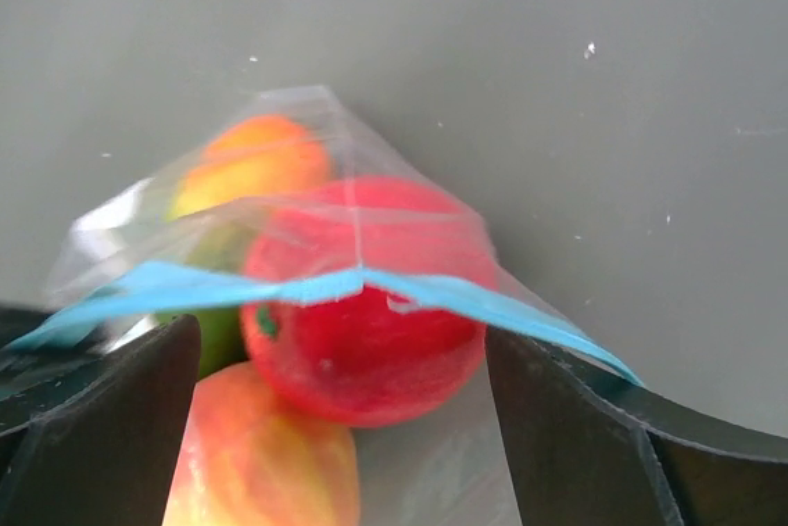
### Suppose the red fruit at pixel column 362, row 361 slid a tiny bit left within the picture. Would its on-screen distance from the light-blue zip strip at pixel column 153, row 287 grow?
no

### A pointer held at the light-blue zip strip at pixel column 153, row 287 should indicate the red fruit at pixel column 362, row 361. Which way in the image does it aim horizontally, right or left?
right

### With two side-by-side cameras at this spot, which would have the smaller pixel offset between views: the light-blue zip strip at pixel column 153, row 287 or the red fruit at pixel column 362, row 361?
the red fruit

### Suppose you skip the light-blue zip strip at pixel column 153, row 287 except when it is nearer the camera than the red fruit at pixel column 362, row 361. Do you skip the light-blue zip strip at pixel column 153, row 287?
no

